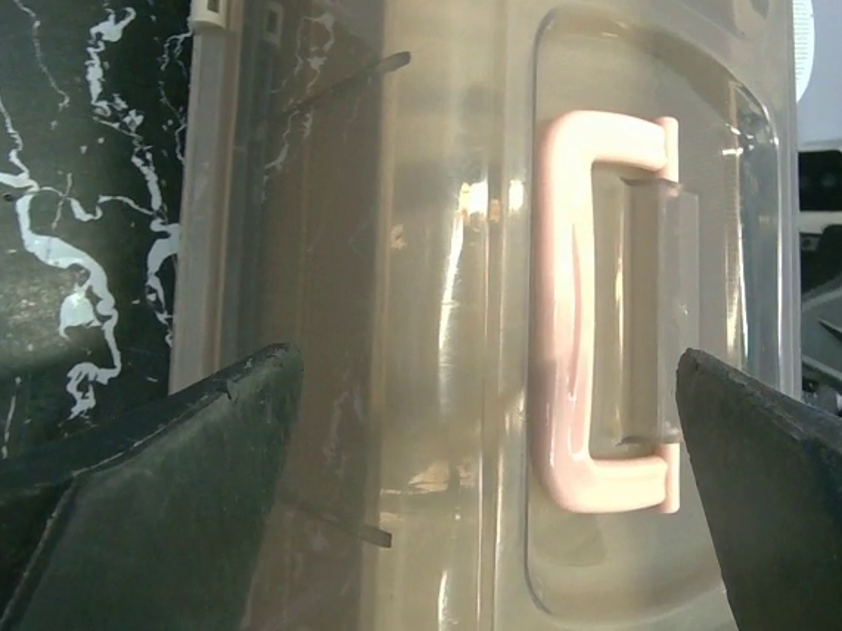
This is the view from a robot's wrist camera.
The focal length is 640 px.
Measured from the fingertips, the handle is 5.1 cm away.
